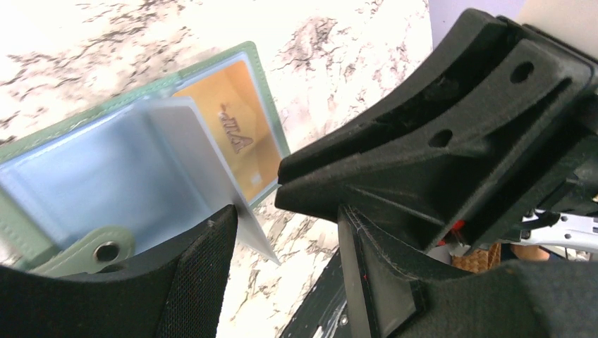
### How far from the camera would you say the point at x=234, y=78 is?
around 0.189 metres

### Give me the range from the camera to the point at x=374, y=277.
around 0.083 metres

### Which has the larger depth value, the point at x=363, y=78 or the point at x=460, y=143?
the point at x=363, y=78

### Give me the depth of the point at x=426, y=219.
around 0.142 metres

### Depth estimate for the point at x=369, y=317, please.
around 0.088 metres

### How much distance separates the camera from the point at x=507, y=201?
around 0.131 metres

### how far the point at x=507, y=201 from the point at x=363, y=78
around 0.245 metres

